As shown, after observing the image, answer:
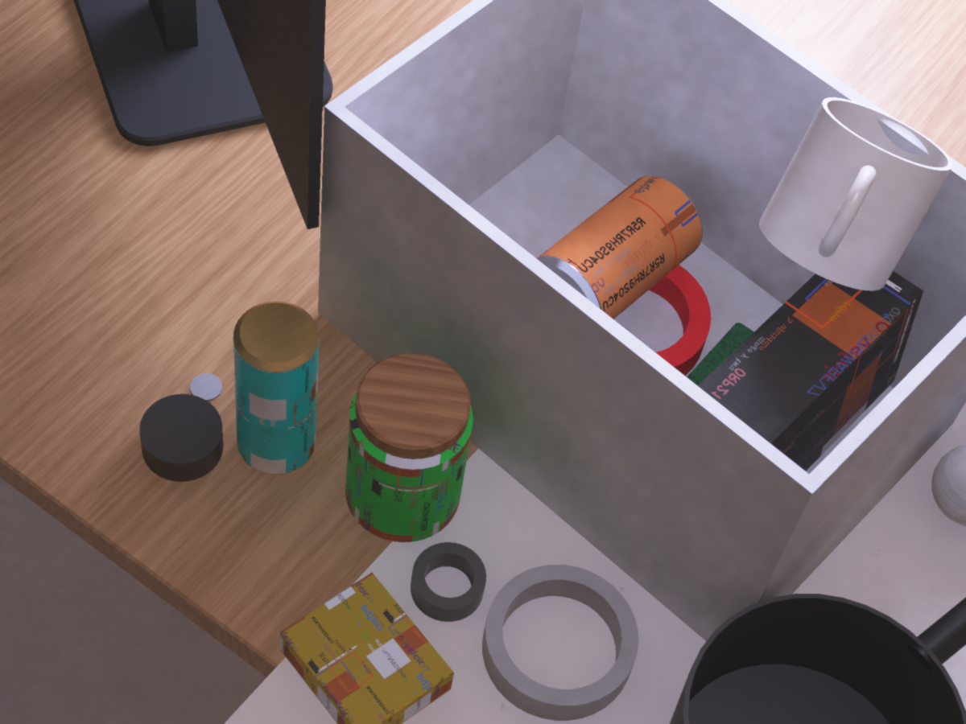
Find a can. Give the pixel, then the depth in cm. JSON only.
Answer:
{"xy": [276, 386], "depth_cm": 112.2}

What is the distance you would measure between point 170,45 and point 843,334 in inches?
22.87

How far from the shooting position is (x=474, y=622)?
3.838ft

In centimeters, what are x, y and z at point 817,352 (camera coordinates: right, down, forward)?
(21.0, -0.6, 113.5)

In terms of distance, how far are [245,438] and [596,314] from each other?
0.903 feet

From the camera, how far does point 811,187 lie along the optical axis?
1.099 metres

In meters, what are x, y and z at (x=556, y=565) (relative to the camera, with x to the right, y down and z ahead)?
(0.048, 0.132, 1.171)

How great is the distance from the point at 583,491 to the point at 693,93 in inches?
11.66

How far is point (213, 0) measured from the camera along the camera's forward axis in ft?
4.721

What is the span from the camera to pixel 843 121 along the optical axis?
1147 mm

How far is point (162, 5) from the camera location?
53.82 inches

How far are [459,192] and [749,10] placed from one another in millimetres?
341

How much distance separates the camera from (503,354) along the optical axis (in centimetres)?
113.9

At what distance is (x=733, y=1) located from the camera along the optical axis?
1.508 metres

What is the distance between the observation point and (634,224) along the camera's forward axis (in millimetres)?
1242

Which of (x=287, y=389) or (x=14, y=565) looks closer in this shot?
(x=287, y=389)

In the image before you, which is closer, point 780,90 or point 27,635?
point 780,90

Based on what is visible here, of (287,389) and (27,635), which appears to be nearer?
(287,389)
